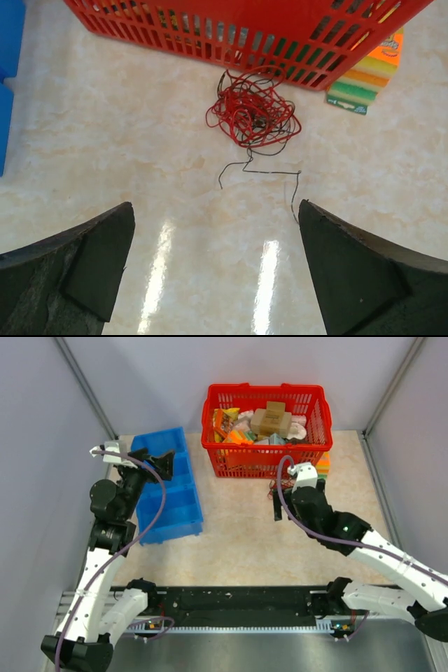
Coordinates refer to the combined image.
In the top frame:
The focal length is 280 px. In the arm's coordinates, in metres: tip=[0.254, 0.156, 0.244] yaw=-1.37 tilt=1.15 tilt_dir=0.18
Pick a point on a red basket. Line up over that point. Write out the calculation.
Red basket: pixel (210, 28)
Going straight down, the gripper lands at: (212, 232)
Error right in the image ≈ -0.007 m
Error up in the image ≈ 0.247 m
Image right, in the arm's axes = (cos(yaw), sin(yaw)) = (cos(-1.37), sin(-1.37)) = (0.199, -0.980)
Image up, in the arm's axes = (-sin(yaw), cos(yaw)) = (0.980, 0.199)
Move = error right * image right + error up * image up = -0.007 * (0.199, -0.980) + 0.247 * (0.980, 0.199) = (0.241, 0.056) m
Goal = tip + move = (0.254, 0.156) + (0.241, 0.056) = (0.495, 0.212) m
Distance to move = sqrt(0.241^2 + 0.056^2) = 0.247 m
Already lined up (within 0.02 m)? 0.247 >= 0.02, so no
